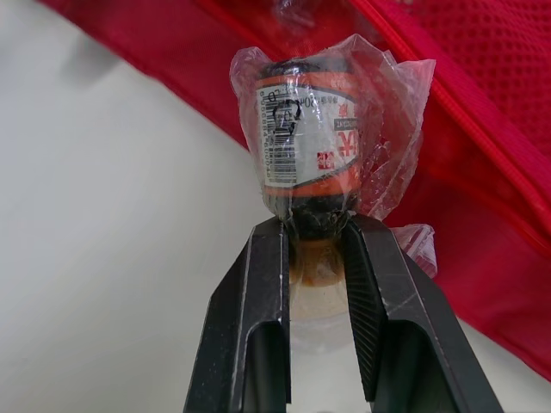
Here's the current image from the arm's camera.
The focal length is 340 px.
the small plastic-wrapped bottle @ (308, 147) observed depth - 7.6 cm
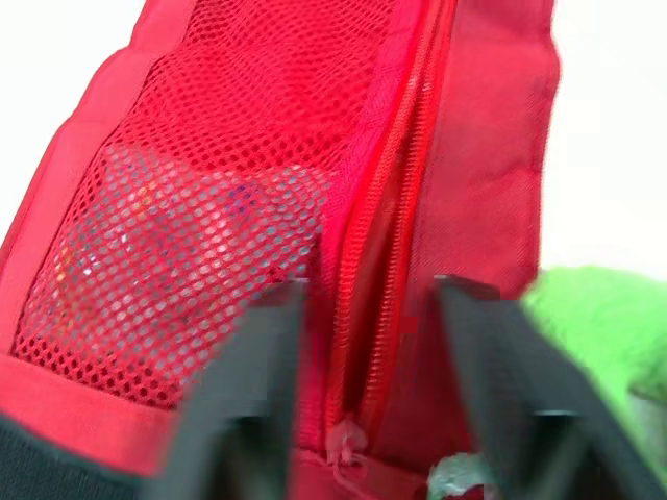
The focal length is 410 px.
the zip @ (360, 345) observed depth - 9.4 cm
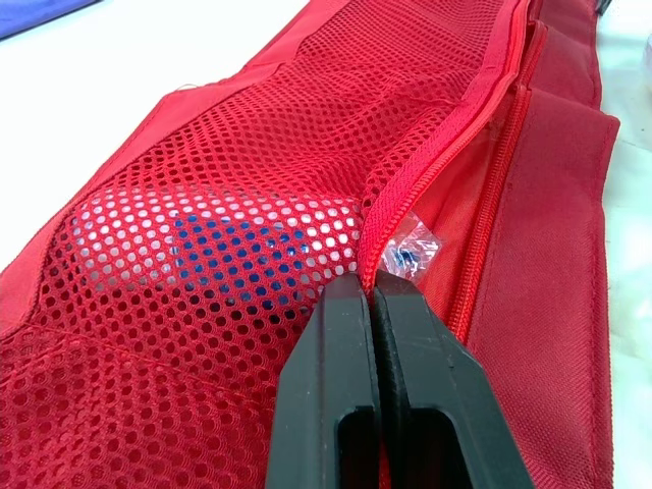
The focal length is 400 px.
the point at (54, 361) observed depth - 9.4 cm
